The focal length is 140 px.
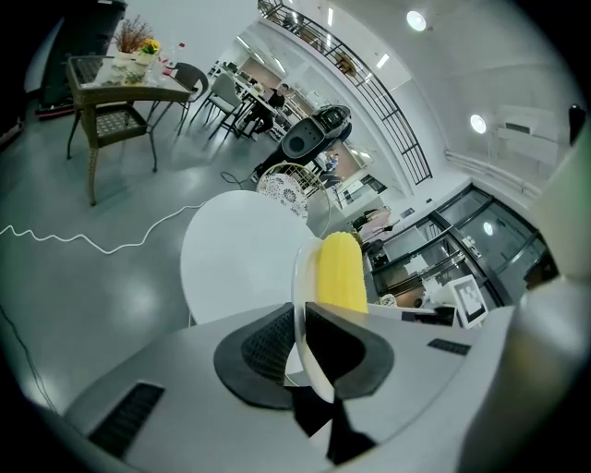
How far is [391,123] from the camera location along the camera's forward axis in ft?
10.344

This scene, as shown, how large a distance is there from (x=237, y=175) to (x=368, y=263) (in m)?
4.332

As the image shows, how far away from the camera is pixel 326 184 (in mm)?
2417

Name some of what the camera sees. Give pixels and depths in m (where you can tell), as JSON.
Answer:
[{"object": "corn", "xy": [339, 271]}, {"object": "table", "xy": [235, 262], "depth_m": 0.261}]

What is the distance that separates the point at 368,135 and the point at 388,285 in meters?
4.606

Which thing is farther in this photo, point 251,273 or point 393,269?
point 393,269

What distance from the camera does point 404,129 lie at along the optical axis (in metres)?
3.172

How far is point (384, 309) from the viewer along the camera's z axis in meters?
0.137

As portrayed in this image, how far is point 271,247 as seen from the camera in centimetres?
37.2

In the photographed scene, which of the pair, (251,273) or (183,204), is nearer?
(251,273)

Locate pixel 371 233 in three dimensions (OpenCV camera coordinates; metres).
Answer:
(2.358, -0.078, 4.154)

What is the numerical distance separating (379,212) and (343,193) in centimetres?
184.1

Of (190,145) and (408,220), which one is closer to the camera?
(190,145)

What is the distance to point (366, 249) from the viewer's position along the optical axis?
4202 millimetres

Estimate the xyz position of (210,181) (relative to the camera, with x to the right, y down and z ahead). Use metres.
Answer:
(-0.850, -0.526, 1.175)

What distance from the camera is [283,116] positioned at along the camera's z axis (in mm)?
3436

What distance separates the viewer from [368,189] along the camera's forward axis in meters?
5.003

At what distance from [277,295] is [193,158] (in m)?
1.599
